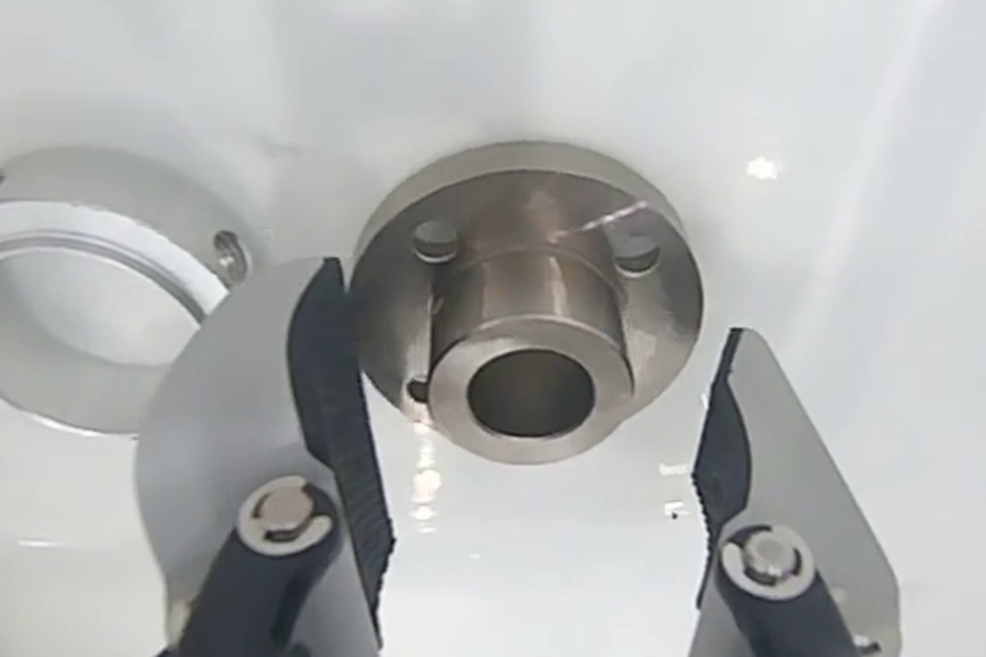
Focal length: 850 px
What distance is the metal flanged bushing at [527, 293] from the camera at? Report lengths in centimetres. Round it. Close to 11 centimetres.
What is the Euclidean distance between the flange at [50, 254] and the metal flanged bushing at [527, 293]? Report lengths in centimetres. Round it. My estimate is 7 centimetres.
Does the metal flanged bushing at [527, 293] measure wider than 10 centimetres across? Nope
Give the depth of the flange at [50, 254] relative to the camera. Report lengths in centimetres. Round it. Maybe 13 centimetres.
